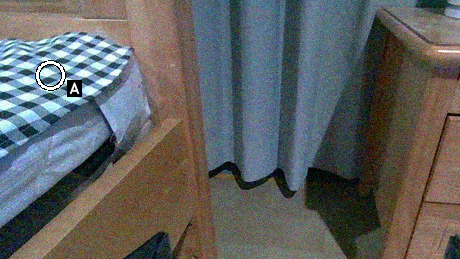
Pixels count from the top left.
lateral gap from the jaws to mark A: 21.8 cm to the left
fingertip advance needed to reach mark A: 24.5 cm
